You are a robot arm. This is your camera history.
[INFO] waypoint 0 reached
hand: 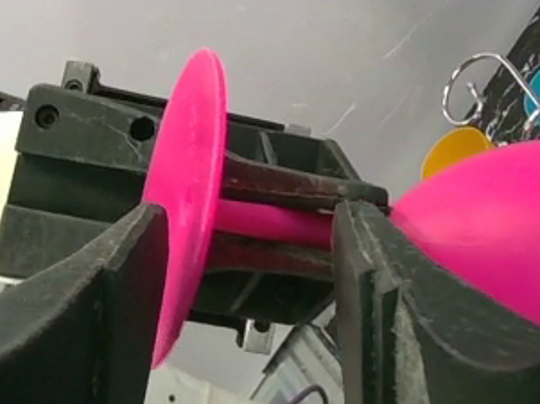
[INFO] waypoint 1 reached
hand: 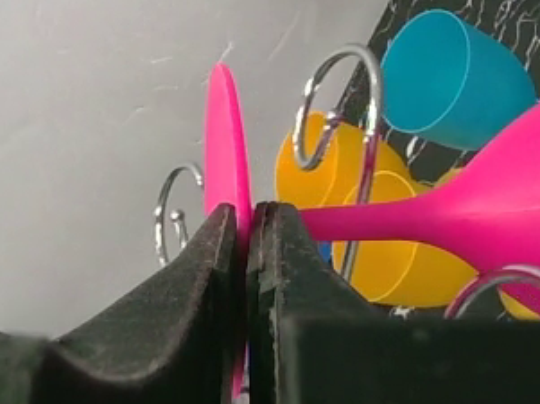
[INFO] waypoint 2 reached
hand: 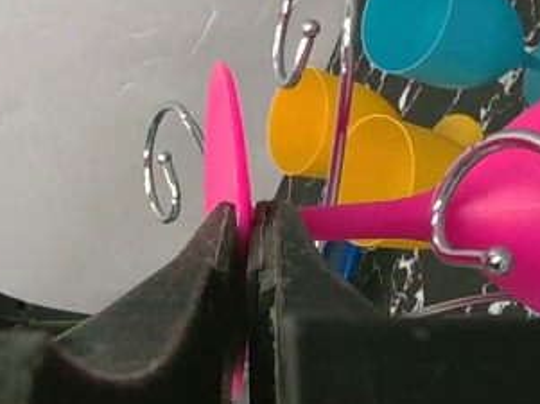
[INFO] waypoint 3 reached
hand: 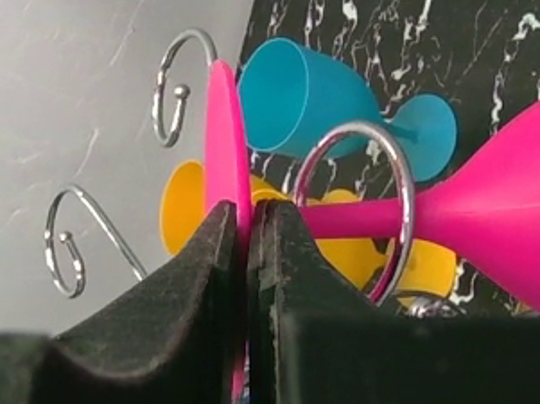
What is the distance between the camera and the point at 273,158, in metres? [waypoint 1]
0.861 m
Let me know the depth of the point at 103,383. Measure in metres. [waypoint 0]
0.091 m
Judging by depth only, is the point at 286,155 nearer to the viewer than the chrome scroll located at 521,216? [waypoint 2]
no
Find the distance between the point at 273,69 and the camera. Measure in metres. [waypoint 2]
0.816 m
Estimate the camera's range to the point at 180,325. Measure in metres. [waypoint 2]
0.080 m
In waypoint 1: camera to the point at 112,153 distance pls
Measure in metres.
0.783 m
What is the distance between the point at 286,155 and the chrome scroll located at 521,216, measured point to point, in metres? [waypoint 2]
0.403 m
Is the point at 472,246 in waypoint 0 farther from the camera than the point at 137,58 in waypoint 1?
no
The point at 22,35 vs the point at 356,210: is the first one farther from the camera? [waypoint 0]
yes
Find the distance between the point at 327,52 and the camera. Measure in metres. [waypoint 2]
0.804 m
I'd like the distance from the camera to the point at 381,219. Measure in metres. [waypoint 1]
0.153 m
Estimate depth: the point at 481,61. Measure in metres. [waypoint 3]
0.553 m
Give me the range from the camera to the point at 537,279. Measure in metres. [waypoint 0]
0.163 m
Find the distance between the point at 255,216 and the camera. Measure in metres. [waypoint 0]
0.175 m
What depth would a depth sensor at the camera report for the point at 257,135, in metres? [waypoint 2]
0.853 m
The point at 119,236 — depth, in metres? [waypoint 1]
0.841 m
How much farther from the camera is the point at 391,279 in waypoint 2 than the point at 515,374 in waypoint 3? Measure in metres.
0.629 m
